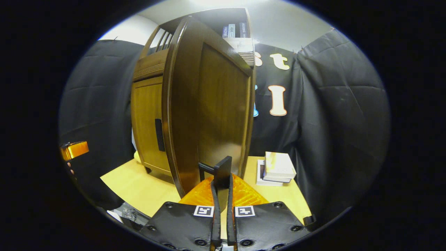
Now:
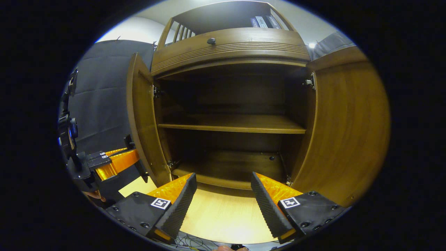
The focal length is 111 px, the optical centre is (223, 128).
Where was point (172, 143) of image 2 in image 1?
hidden
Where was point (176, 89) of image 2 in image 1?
hidden
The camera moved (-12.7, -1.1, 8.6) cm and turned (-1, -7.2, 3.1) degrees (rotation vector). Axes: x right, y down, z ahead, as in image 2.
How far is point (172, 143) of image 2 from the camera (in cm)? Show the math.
Same point in image 1: hidden, so can't triangulate
Depth: about 49.1 cm
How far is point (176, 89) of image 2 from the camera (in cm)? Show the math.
Same point in image 1: hidden, so can't triangulate
Depth: about 47.5 cm
